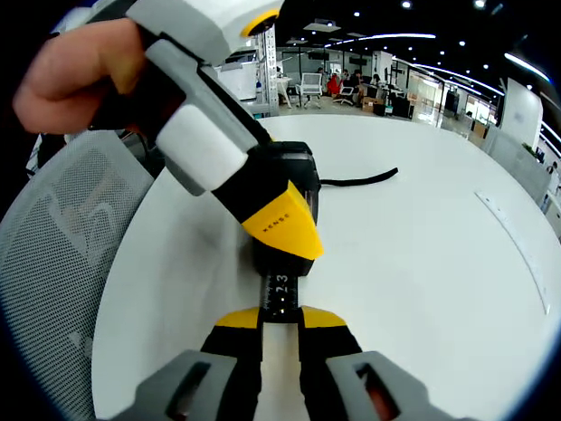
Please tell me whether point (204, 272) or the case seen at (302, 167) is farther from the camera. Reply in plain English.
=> It's point (204, 272).
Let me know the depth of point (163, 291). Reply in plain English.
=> Close to 13.5 cm.
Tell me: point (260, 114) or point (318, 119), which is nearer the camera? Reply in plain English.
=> Point (318, 119), by the look of it.
